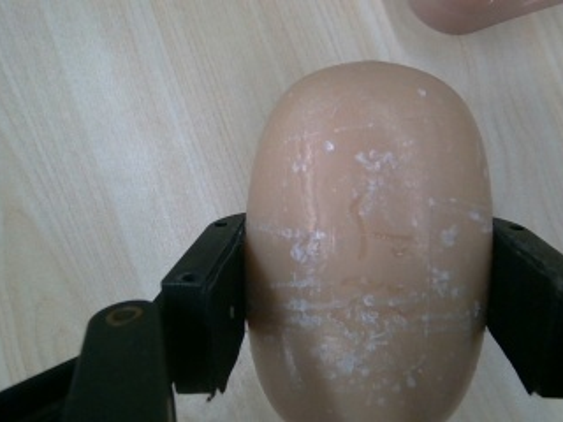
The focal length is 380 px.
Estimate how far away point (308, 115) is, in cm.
7.5
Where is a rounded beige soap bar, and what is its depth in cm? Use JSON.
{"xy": [368, 234], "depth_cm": 7.0}
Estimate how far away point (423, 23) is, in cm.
15.4
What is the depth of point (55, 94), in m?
0.151
